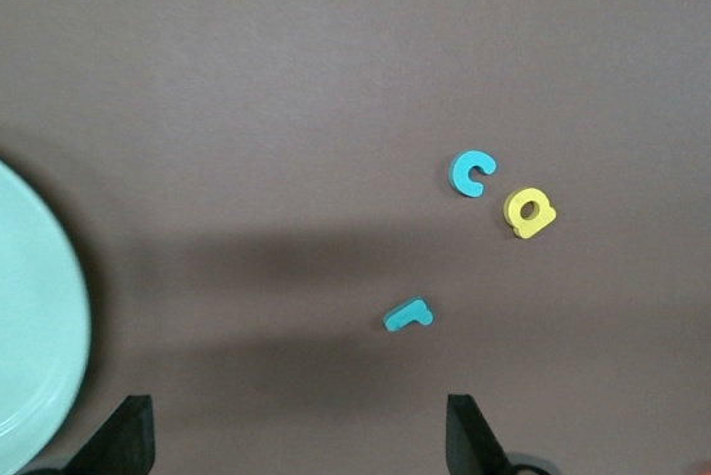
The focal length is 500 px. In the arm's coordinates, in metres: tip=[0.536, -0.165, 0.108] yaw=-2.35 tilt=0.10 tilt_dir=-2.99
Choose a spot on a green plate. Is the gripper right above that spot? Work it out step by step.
Green plate: at (1, 311)
Going straight down, the gripper lands at: (296, 297)
Error right in the picture ≈ -0.154 m
Error up in the picture ≈ 0.002 m
Picture right, in the arm's axes = (cos(yaw), sin(yaw)) = (cos(-2.35), sin(-2.35)) = (-0.703, -0.711)
Picture up, in the arm's axes = (-sin(yaw), cos(yaw)) = (0.711, -0.703)
Move = error right × picture right + error up × picture up = -0.154 × (-0.703, -0.711) + 0.002 × (0.711, -0.703) = (0.110, 0.108) m
Goal = tip + move = (0.536, -0.165) + (0.110, 0.108) = (0.646, -0.057) m
Distance to move = √(0.110² + 0.108²) = 0.154 m
Lined up (within 0.02 m)? 0.154 ≥ 0.02, so no
